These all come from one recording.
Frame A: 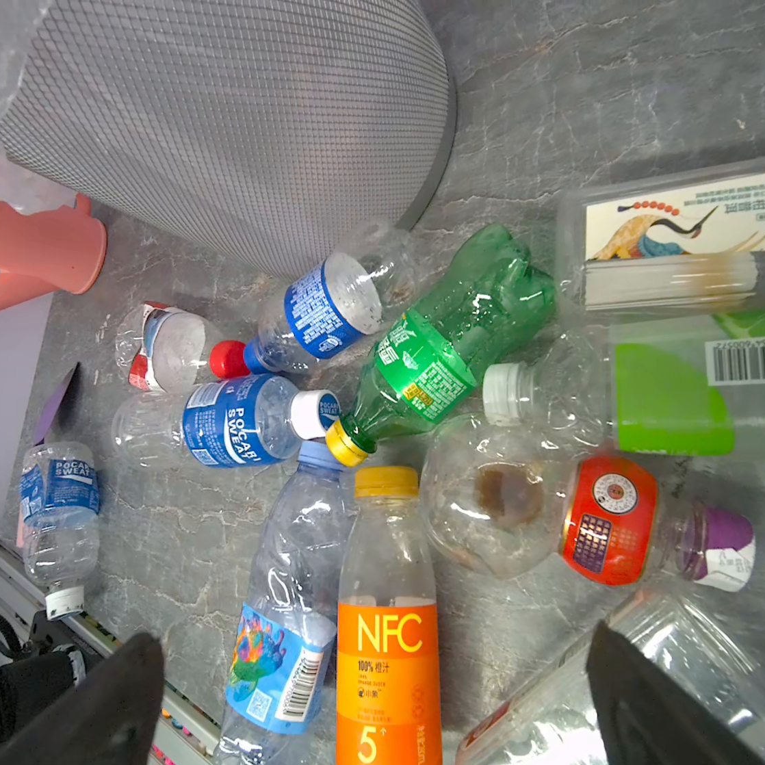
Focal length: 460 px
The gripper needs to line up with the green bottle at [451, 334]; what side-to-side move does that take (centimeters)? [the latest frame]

Right 4.4 cm

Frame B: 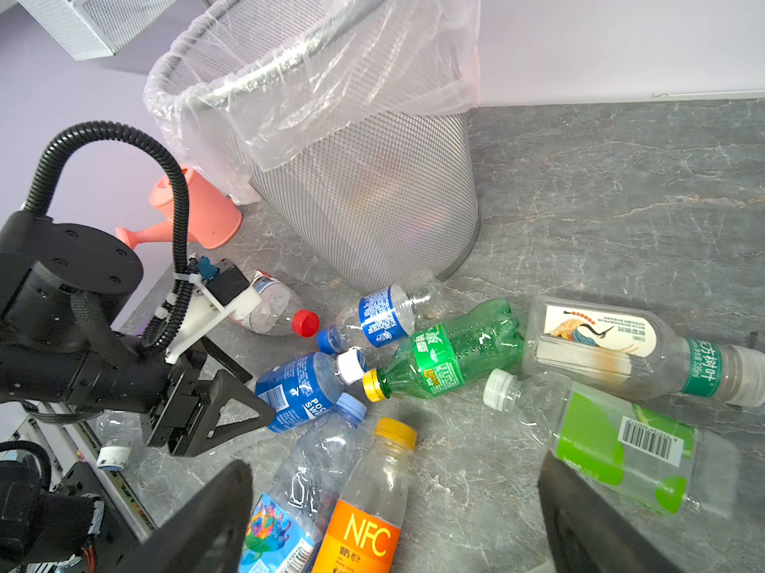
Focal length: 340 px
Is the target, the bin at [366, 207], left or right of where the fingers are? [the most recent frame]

Left

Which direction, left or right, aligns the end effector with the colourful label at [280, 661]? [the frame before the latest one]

Left

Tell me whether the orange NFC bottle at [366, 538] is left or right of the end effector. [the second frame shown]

Left

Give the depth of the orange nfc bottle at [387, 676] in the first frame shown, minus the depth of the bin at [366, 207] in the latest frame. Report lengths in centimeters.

-6.6 cm

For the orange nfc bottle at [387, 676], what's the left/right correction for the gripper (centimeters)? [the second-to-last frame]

Right 0.8 cm

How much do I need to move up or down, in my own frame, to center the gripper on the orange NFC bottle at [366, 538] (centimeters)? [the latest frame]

Down 18.8 cm

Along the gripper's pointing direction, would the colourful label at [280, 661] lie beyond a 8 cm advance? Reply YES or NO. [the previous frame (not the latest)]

YES

